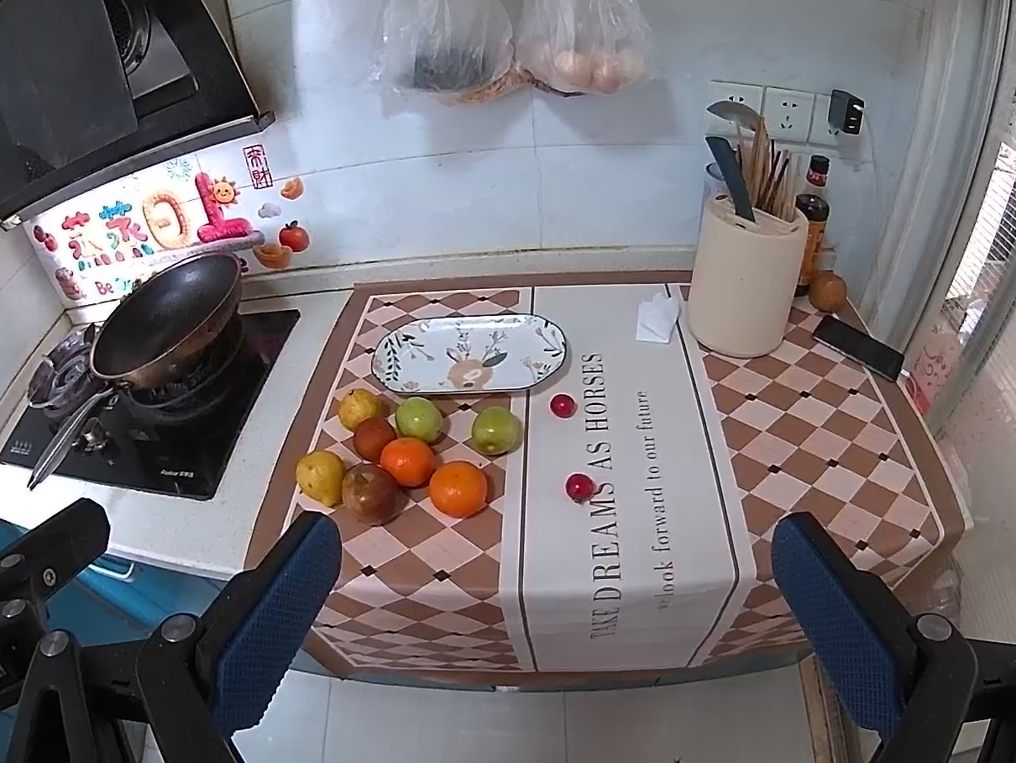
The phone is the target; the vertical direction the dark red fruit at (x=580, y=487) needs to travel in the image is up.
With respect to the patterned oval plate at (x=454, y=355), the phone is positioned to the right in the frame.
The dark red fruit at (x=580, y=487) lies, in relation to the phone, on the left side of it in the image.
Moving the patterned oval plate at (x=454, y=355) over to the cream utensil holder at (x=748, y=267) requires a horizontal shift in the frame to the right.
